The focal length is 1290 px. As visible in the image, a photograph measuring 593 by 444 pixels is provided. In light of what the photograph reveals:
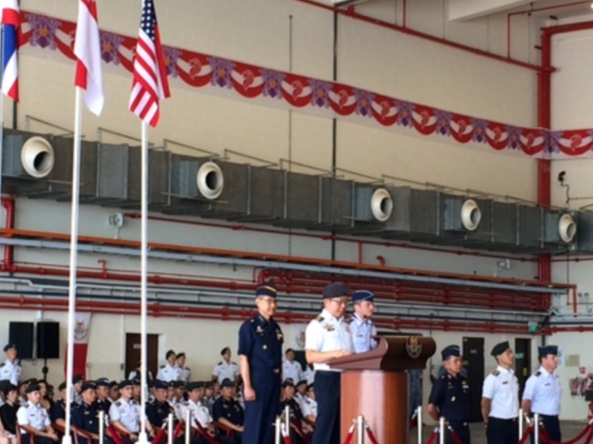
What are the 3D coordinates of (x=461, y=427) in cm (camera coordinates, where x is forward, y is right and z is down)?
(1316, 169, 212)

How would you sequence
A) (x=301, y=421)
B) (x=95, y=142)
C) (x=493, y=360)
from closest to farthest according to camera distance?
(x=301, y=421) → (x=95, y=142) → (x=493, y=360)

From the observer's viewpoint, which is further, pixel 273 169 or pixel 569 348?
pixel 569 348

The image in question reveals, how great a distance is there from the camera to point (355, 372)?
32.2 feet

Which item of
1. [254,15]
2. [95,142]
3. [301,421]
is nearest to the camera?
[301,421]

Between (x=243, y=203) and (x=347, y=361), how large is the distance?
1426 centimetres

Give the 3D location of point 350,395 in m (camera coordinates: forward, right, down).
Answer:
(9.86, 0.42, 1.33)

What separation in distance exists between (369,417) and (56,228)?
13.2 metres

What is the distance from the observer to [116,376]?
75.3ft

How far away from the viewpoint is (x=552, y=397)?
13.2 m

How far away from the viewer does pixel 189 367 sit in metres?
24.3

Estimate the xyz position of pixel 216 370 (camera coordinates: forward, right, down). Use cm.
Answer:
(2431, -152, 280)

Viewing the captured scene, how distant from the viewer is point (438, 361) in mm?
29144

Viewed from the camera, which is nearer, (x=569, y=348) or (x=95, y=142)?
(x=95, y=142)

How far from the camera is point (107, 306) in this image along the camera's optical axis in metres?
22.8

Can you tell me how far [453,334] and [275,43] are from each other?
27.9ft

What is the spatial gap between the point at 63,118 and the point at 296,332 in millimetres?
6977

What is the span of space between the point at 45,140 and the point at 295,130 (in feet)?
23.4

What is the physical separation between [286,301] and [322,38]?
558 cm

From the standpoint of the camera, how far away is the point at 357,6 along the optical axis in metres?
28.0

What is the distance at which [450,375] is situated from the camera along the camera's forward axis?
1296cm

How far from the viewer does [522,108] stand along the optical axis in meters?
32.3

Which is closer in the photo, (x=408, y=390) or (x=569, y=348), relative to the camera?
(x=408, y=390)
